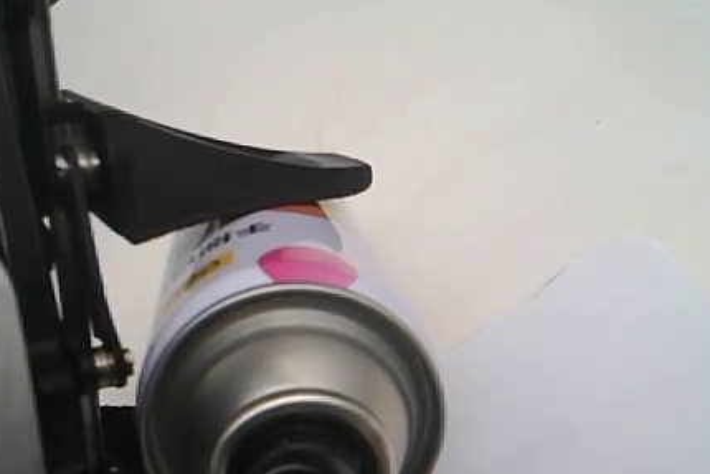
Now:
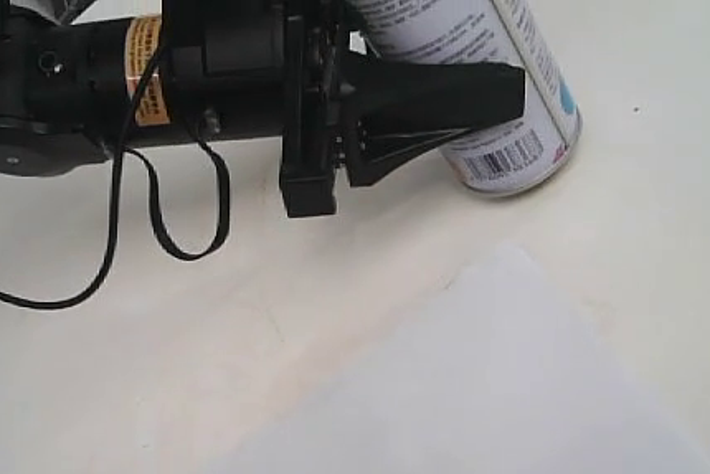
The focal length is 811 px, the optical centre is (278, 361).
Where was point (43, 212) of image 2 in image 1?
hidden
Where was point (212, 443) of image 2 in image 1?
hidden
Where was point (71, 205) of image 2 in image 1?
hidden
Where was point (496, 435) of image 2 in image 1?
out of view
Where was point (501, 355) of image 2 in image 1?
[632, 372]
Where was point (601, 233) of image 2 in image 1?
out of view
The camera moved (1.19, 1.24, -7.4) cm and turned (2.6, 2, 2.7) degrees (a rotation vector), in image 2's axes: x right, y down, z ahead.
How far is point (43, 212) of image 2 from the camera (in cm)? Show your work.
Match in image 1: hidden, so can't triangulate
Depth by eye ≈ 64.4 cm
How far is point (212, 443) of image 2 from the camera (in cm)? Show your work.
Match in image 1: hidden, so can't triangulate
Depth by eye ≈ 41.4 cm
